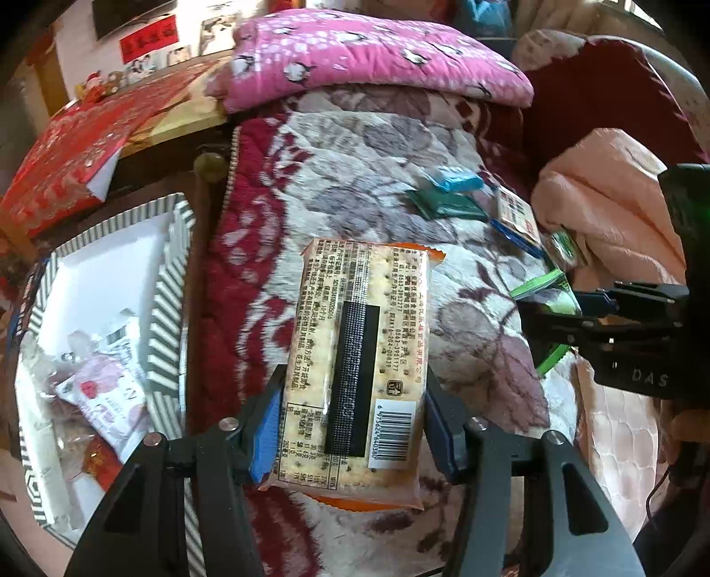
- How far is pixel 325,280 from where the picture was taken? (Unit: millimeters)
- It's 114 millimeters away.
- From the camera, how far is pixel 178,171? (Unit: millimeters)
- Somewhere near 459 millimeters.
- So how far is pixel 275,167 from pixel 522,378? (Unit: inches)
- I'd say 14.1 inches.
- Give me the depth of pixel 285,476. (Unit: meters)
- Roughly 0.084 meters from the viewpoint.
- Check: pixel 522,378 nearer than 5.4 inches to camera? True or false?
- false
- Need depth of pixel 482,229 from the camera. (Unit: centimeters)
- It's 26.2 centimeters away.
